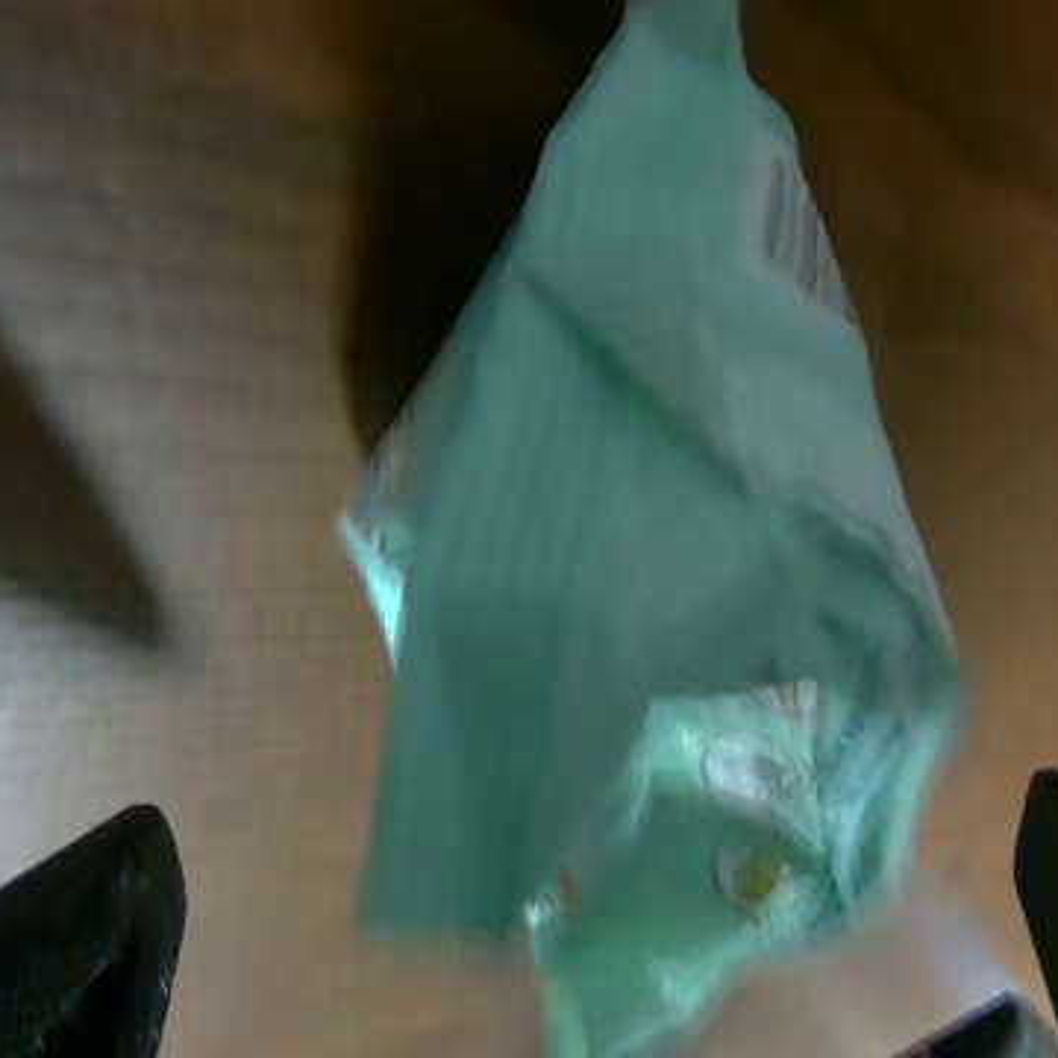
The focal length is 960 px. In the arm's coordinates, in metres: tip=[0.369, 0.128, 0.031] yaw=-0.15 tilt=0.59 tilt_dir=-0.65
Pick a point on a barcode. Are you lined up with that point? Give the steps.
Barcode: at (800, 254)
Where the gripper would land: (405, 610)
Offset right in the image ~ 0.032 m
Offset up in the image ~ 0.052 m
Image right, in the arm's axes = (cos(yaw), sin(yaw)) = (cos(-0.15), sin(-0.15)) = (0.989, -0.149)
Image up, in the arm's axes = (-sin(yaw), cos(yaw)) = (0.149, 0.989)
Move = offset right * image right + offset up * image up = 0.032 * (0.989, -0.149) + 0.052 * (0.149, 0.989) = (0.039, 0.047) m
New position = tip + move = (0.369, 0.128) + (0.039, 0.047) = (0.408, 0.175) m
Length of the move = sqrt(0.039**2 + 0.047**2) = 0.061 m
Lined up (within 0.02 m)? 0.061 >= 0.02, so no
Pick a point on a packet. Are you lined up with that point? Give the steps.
Packet: at (630, 530)
Where the gripper would land: (405, 610)
Offset right in the image ~ 0.007 m
Offset up in the image ~ 0.039 m
Image right, in the arm's axes = (cos(yaw), sin(yaw)) = (cos(-0.15), sin(-0.15)) = (0.989, -0.149)
Image up, in the arm's axes = (-sin(yaw), cos(yaw)) = (0.149, 0.989)
Move = offset right * image right + offset up * image up = 0.007 * (0.989, -0.149) + 0.039 * (0.149, 0.989) = (0.013, 0.038) m
New position = tip + move = (0.369, 0.128) + (0.013, 0.038) = (0.382, 0.166) m
Length of the move = sqrt(0.013**2 + 0.038**2) = 0.040 m
Lined up (within 0.02 m)? 0.040 >= 0.02, so no
